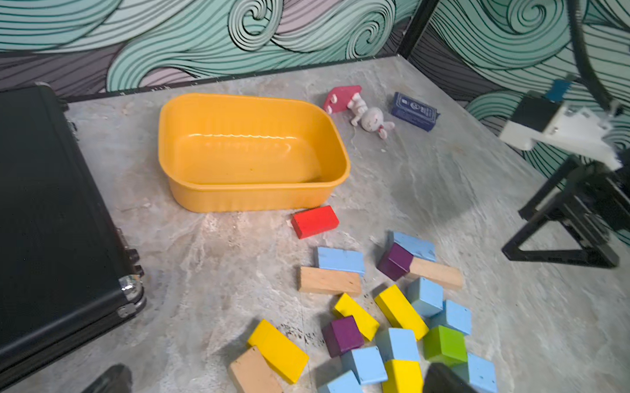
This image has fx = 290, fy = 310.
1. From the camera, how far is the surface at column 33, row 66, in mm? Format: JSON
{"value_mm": 381}
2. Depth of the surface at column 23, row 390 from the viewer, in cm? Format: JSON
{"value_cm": 21.3}
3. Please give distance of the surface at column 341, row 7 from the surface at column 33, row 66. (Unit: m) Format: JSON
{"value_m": 0.581}
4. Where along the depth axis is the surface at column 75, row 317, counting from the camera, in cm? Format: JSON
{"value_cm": 20.7}
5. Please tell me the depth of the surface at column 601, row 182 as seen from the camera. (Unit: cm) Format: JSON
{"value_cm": 27.5}
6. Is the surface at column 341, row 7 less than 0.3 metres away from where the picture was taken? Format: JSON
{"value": false}
